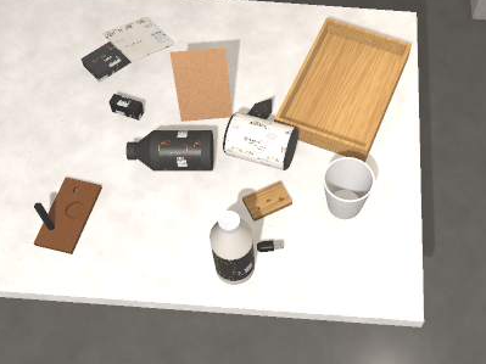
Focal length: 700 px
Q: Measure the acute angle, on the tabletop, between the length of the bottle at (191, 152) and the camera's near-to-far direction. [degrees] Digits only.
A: 84
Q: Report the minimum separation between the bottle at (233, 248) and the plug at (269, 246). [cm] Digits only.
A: 1.1
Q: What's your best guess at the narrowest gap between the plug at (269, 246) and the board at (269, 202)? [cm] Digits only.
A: 4.2
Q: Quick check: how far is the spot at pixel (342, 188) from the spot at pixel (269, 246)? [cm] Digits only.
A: 16.2
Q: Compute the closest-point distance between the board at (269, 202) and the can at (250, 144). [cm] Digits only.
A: 1.8
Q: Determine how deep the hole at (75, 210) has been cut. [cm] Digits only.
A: 0.7
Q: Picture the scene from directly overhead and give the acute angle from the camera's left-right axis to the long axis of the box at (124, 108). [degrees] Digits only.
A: 22
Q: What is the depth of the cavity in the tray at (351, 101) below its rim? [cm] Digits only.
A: 3.3
